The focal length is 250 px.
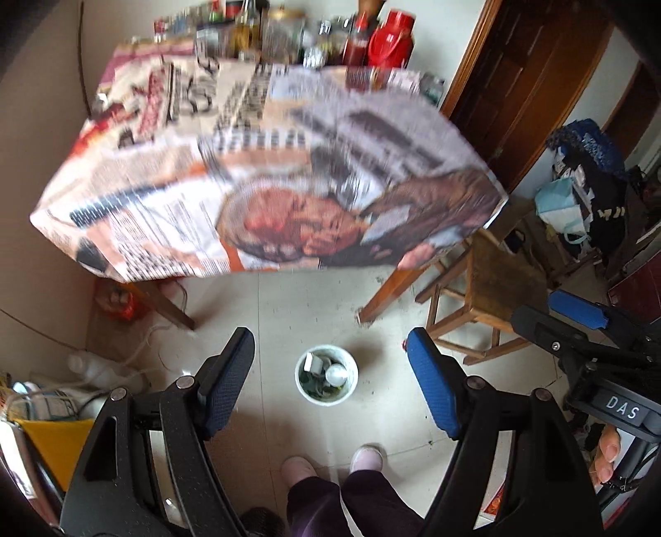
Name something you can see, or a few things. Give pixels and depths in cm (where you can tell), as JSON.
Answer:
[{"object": "small white bin", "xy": [326, 403], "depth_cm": 64.7}, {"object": "white box", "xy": [313, 364], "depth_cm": 70.6}, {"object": "red flask", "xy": [391, 46]}, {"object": "printed cloth", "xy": [269, 174], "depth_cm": 25.9}]

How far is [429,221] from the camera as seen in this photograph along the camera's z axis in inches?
13.63

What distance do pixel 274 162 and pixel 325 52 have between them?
0.411m

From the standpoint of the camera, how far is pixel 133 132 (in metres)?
0.282

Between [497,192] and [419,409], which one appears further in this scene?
[419,409]

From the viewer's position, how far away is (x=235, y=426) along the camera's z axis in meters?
0.705

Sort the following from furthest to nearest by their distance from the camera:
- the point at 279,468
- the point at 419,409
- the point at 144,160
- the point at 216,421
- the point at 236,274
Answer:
the point at 236,274, the point at 419,409, the point at 279,468, the point at 144,160, the point at 216,421

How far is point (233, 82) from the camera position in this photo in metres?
0.386

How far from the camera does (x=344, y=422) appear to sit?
77.1cm

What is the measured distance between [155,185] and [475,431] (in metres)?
0.337

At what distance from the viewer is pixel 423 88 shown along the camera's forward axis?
778 mm

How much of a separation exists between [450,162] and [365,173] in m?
0.155

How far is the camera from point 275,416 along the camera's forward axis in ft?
2.453

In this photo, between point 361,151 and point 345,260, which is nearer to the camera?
point 361,151

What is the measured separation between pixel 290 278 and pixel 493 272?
2.415 feet

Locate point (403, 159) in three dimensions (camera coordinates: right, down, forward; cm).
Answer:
(9.7, -14.3, 31.0)

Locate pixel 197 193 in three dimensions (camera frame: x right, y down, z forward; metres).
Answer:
(-0.149, -0.080, 0.247)

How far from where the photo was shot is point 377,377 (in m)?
0.866
